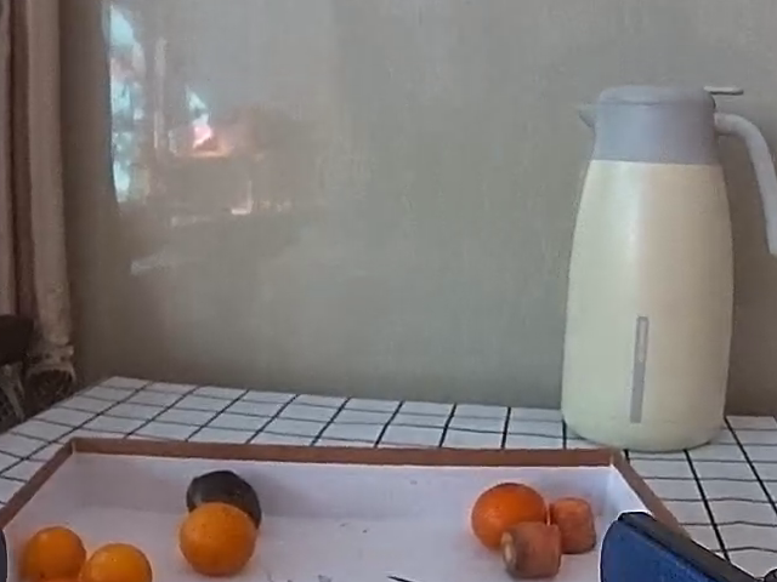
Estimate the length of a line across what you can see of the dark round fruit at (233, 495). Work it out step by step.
Physical size ≈ 4.1 cm
Opposite edges: (187, 486), (259, 501)
Size in pixels = √((259 − 187)² + (501 − 486)²) = 74 px
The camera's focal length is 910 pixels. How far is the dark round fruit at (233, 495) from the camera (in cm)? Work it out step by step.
Depth = focal length × physical size / size in pixels = 910 × 4.1 / 74 = 50.4 cm
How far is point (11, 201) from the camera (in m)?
0.867
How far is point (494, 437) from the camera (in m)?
0.700
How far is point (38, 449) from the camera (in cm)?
66.4
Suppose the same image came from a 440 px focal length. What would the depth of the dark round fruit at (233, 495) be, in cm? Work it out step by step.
Depth = focal length × physical size / size in pixels = 440 × 4.1 / 74 = 24.4 cm
